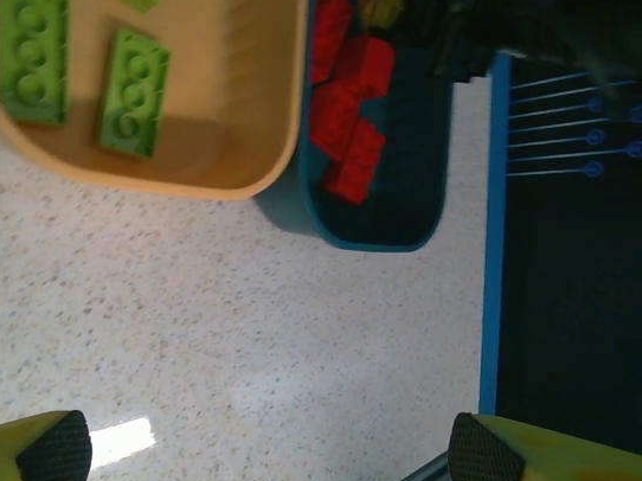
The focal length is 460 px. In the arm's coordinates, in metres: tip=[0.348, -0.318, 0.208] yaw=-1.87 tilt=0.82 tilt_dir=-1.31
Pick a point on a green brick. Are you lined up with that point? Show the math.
Green brick: at (32, 13)
Going straight down, the gripper lands at: (21, 311)
Offset right in the picture ~ 0.006 m
Offset up in the picture ~ 0.147 m
Picture right, in the arm's axes = (cos(yaw), sin(yaw)) = (cos(-1.87), sin(-1.87)) = (-0.295, -0.956)
Picture up, in the arm's axes = (-sin(yaw), cos(yaw)) = (0.956, -0.295)
Move = offset right * picture right + offset up * picture up = 0.006 * (-0.295, -0.956) + 0.147 * (0.956, -0.295) = (0.139, -0.049) m
New position = tip + move = (0.348, -0.318) + (0.139, -0.049) = (0.487, -0.367) m
Length of the move = sqrt(0.139**2 + (-0.049)**2) = 0.147 m
Lined up (within 0.02 m)? 0.147 >= 0.02, so no
